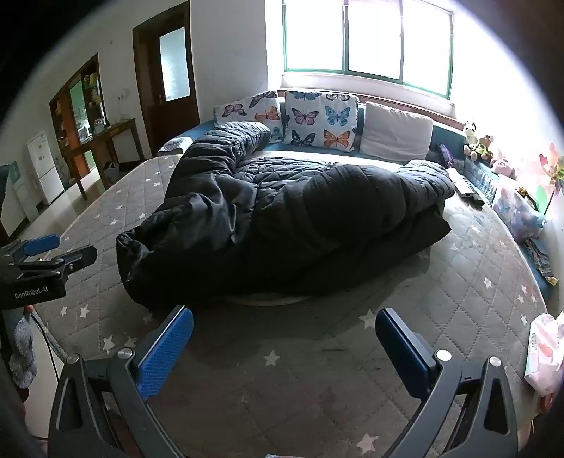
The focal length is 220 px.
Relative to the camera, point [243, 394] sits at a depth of 6 inches.
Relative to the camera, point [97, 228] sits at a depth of 16 inches.
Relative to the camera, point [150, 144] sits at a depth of 92 inches.
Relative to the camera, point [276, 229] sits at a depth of 8 inches.
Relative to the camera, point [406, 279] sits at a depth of 10 inches.
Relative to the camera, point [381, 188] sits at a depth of 8 inches.
